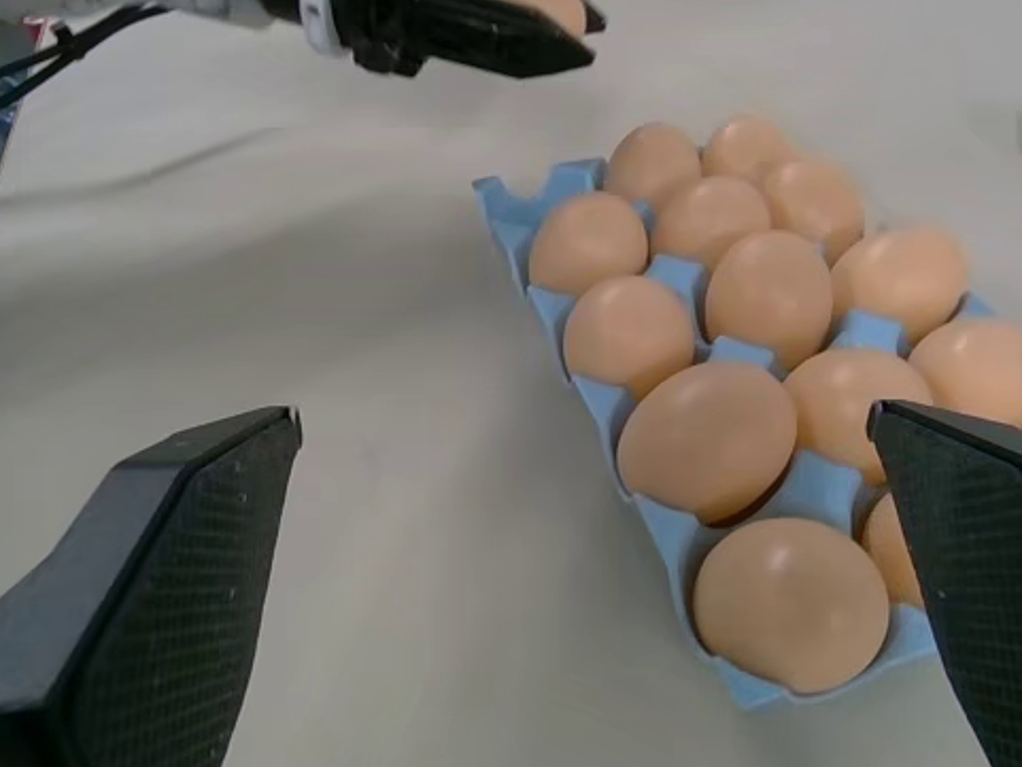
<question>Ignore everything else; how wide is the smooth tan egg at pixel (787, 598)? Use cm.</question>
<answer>Close to 4.4 cm.</answer>
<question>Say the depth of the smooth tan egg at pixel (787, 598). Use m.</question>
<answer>I'd say 0.199 m.</answer>
